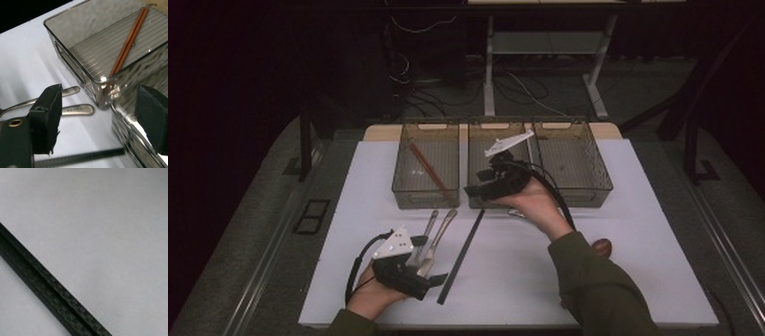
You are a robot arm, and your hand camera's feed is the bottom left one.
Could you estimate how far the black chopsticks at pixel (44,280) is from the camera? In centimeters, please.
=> 16.0
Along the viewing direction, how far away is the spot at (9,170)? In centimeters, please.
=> 21.2
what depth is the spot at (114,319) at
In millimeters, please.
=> 163
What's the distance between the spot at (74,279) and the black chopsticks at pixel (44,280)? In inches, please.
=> 0.7
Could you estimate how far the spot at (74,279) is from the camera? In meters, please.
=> 0.171
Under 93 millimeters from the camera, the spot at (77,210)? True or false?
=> False.
